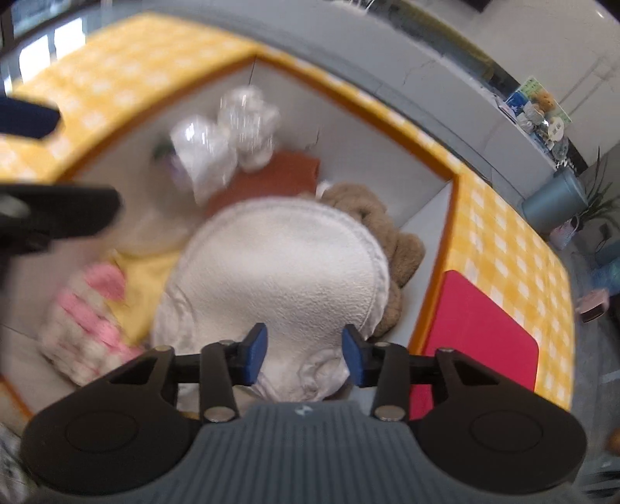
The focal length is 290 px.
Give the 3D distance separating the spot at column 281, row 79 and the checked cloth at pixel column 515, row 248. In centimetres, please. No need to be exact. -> 43
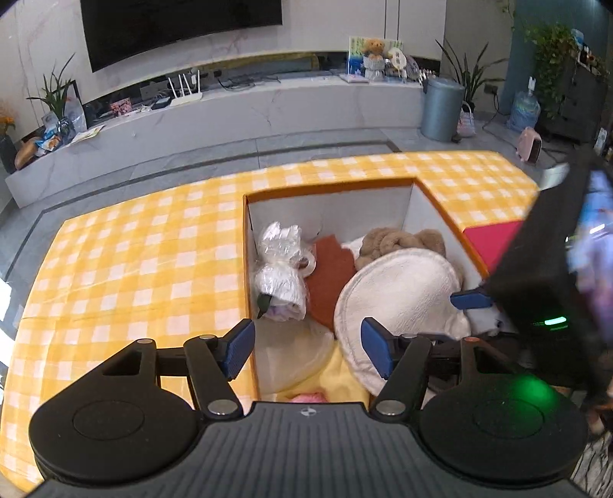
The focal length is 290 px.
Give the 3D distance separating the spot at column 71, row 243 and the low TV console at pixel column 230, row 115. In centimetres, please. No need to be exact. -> 125
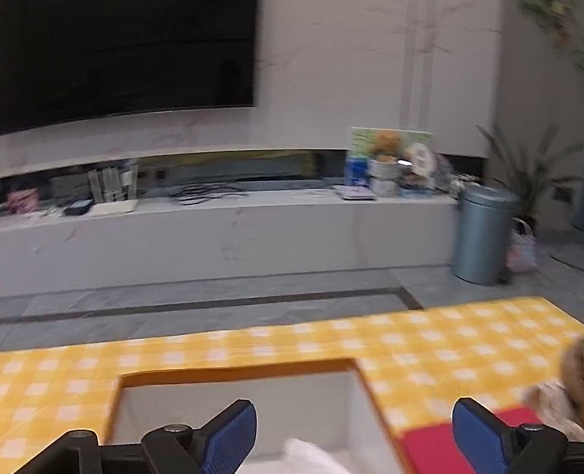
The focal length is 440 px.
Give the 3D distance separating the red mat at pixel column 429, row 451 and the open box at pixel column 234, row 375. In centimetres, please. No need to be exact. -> 18
